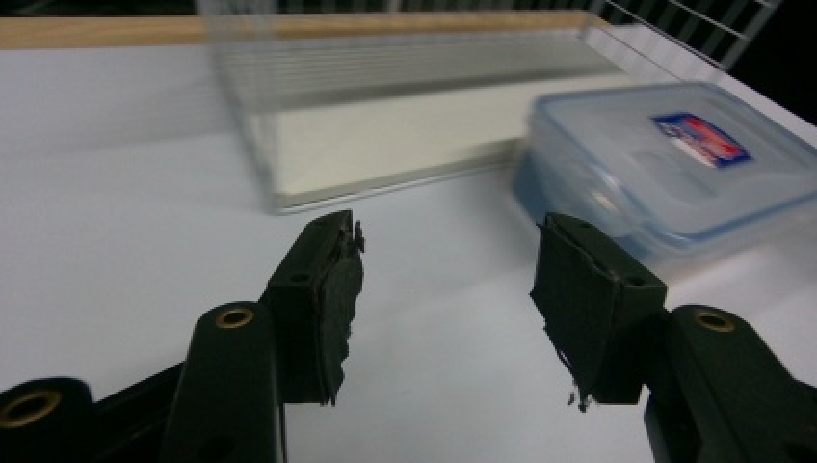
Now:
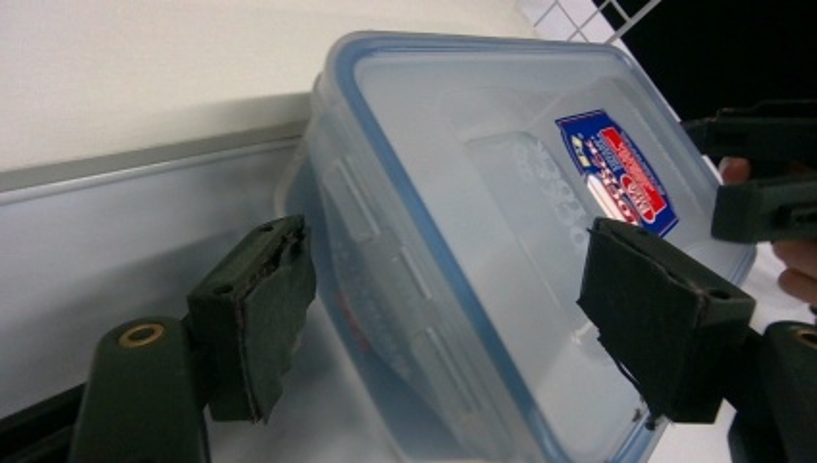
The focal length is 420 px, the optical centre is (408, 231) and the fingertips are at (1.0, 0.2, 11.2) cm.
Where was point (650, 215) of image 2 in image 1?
[725, 155]
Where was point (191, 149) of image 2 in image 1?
[448, 169]
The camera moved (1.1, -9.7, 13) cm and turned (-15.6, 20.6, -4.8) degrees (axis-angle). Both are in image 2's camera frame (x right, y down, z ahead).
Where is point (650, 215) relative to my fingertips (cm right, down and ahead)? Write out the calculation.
In image 1: (725, 155)
Lens distortion: small
Without the rotation = (725, 155) rotated by (15.6, -20.6, 4.8) degrees = (554, 72)
Parallax in y = 72 − 215 = -143 px
Pixels from centre = 72 − 231 = -159 px
Depth = (focal length × move down − pixels from centre × move ahead) ÷ parallax = (420 × (-9.7) − (-159) × 13) ÷ (-143) = (-4074 − (-2067)) ÷ (-143) = -2007 ÷ (-143) = 14.0 cm
Right of the camera = (x − centre x) × depth ÷ focal length = (650 − 408) × 14.0 ÷ 420 = 8.1 cm
Down from the camera = (y − centre y) × depth ÷ focal length = (215 − 231) × 14.0 ÷ 420 = -0.5 cm
From the fingertips = (right, down, depth) − fingertips = (8.1, -0.5, 14.0) − (1.0, 0.2, 11.2) = (7.1, -0.7, 2.8) cm
Between the fingers? no
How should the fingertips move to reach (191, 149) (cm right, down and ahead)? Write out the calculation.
In image 1: (448, 169)
Lens distortion: small
Without the rotation = (448, 169) rotated by (15.6, -20.6, 4.8) degrees = (301, 36)
Parallax in y = 36 − 149 = -113 px
Pixels from centre = 36 − 231 = -195 px
Depth = (focal length × move down − pixels from centre × move ahead) ÷ parallax = (420 × (-9.7) − (-195) × 13) ÷ (-113) = (-4074 − (-2535)) ÷ (-113) = -1539 ÷ (-113) = 13.6 cm
Right of the camera = (x − centre x) × depth ÷ focal length = (191 − 408) × 13.6 ÷ 420 = -7.0 cm
Down from the camera = (y − centre y) × depth ÷ focal length = (149 − 231) × 13.6 ÷ 420 = -2.7 cm
From the fingertips = (right, down, depth) − fingertips = (-7.0, -2.7, 13.6) − (1.0, 0.2, 11.2) = (-8.0, -2.9, 2.4) cm
Between the fingers? no
